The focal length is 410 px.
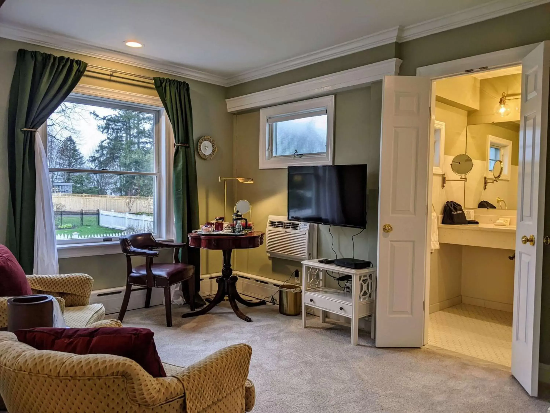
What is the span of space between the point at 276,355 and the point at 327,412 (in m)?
0.83

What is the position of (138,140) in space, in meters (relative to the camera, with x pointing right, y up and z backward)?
(-1.44, 0.70, -4.34)

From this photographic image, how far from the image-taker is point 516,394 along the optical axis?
2.55 meters

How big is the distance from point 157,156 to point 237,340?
7.20 ft

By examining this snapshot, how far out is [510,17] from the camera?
9.28ft

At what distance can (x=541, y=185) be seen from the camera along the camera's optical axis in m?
2.50

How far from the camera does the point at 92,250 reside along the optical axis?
3941 millimetres

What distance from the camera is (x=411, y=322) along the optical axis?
10.7 feet

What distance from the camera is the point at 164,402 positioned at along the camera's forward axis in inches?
52.8

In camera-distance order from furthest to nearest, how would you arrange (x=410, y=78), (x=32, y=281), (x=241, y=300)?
(x=241, y=300)
(x=410, y=78)
(x=32, y=281)

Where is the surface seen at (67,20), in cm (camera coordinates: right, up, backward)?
(-163, 146, -323)

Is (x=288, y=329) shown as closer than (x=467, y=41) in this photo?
No

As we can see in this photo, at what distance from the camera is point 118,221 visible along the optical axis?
421 centimetres

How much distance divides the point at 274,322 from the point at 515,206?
2.90 m

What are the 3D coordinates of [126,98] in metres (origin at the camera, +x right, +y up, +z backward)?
(-1.49, 1.08, -4.11)

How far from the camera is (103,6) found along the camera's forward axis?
9.73ft

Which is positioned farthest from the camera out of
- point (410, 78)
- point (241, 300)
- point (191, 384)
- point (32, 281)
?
point (241, 300)

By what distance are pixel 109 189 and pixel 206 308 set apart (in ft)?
5.05

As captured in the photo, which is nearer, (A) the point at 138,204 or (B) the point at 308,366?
(B) the point at 308,366

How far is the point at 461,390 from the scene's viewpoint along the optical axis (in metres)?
2.59

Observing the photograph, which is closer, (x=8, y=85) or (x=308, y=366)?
(x=308, y=366)

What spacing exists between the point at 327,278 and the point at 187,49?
2559mm

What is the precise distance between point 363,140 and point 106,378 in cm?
302
